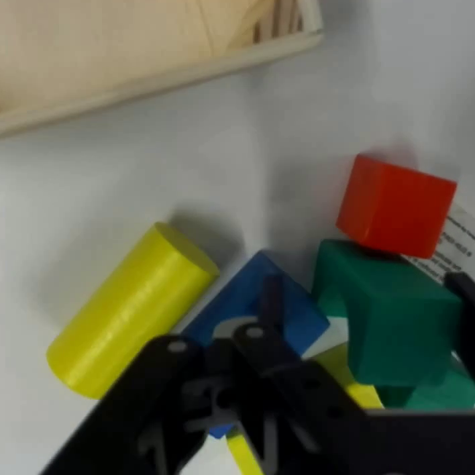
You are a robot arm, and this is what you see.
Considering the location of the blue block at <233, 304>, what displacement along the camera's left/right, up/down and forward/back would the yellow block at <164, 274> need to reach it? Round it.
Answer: Right by 2cm, down by 1cm, forward by 1cm
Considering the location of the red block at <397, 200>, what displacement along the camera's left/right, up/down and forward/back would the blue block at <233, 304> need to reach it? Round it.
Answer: Right by 6cm, up by 4cm, back by 0cm
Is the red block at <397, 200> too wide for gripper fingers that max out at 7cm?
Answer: Nope
